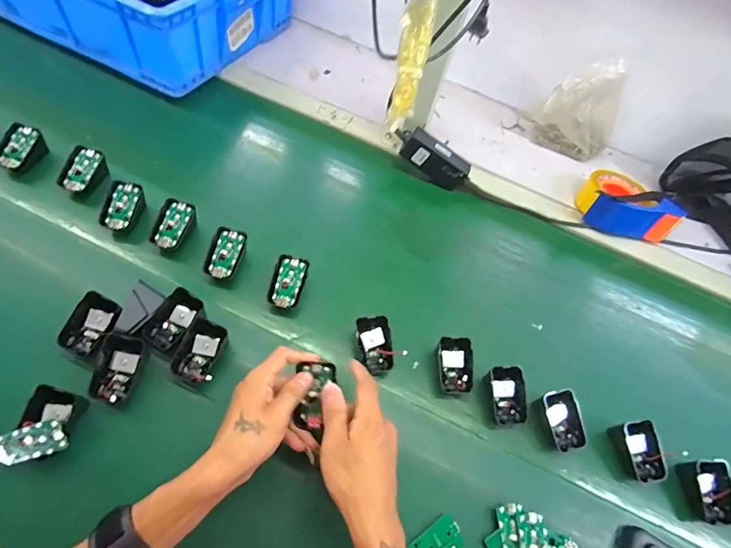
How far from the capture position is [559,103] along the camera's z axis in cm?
72.9

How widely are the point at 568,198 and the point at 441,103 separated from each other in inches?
12.24

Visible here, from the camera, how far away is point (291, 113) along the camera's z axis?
2.437 ft

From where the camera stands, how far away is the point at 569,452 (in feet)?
1.634

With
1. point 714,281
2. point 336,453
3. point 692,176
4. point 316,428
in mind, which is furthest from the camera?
point 692,176

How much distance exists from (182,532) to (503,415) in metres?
0.366

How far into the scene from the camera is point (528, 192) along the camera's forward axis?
0.750 metres

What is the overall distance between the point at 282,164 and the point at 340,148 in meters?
0.114

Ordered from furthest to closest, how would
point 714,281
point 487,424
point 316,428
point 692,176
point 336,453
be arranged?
point 692,176 > point 714,281 > point 487,424 > point 316,428 > point 336,453

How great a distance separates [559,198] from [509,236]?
137 millimetres

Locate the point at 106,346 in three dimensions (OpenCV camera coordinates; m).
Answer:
(-0.283, 0.079, 0.439)

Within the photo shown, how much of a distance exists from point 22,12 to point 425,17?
88.5 cm

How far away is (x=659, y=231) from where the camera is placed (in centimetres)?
67.9

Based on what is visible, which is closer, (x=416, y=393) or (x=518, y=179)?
(x=416, y=393)

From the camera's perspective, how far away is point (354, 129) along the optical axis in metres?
0.746

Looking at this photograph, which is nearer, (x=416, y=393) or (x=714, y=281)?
(x=416, y=393)

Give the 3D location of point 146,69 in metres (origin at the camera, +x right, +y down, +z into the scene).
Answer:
(-0.376, -0.352, 0.690)

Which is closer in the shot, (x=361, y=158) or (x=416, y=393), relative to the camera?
(x=416, y=393)

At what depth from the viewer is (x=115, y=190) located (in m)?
0.552

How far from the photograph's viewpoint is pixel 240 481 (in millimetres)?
368

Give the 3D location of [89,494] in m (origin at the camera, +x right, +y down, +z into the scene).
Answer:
(-0.300, 0.240, 0.438)

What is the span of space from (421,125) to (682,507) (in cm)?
63.4

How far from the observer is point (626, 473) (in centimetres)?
50.6
